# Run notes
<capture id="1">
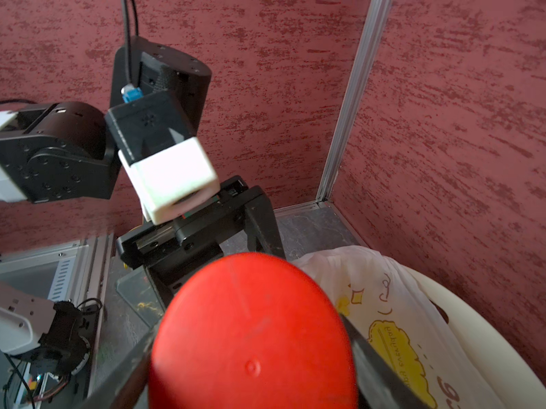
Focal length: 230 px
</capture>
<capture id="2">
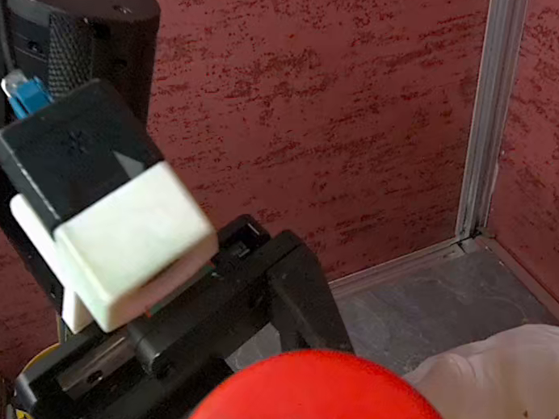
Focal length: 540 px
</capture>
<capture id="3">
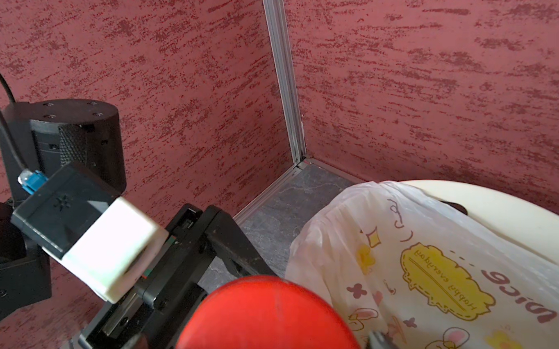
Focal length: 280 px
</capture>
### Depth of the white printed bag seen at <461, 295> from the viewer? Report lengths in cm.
33.7 centimeters.

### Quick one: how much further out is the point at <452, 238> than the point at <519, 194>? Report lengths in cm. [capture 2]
12.4 centimeters.

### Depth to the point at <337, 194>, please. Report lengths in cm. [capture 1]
85.5 centimeters.

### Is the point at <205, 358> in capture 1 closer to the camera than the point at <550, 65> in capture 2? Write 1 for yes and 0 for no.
1

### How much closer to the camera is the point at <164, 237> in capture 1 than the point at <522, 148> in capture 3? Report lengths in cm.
32.1 centimeters.

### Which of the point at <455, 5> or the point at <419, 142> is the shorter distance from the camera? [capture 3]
The point at <455, 5>.

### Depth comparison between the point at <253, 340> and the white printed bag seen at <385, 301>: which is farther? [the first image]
The white printed bag seen at <385, 301>.

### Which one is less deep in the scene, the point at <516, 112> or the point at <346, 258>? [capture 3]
The point at <346, 258>.

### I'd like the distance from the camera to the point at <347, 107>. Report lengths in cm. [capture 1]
68.6 centimeters.

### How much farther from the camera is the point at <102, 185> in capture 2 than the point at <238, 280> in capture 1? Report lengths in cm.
5.2 centimeters.

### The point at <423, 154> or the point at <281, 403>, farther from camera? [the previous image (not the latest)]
The point at <423, 154>.

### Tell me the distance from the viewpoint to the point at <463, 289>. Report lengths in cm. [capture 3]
33.2 centimeters.

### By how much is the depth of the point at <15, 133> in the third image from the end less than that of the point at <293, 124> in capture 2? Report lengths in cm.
54.2 centimeters.

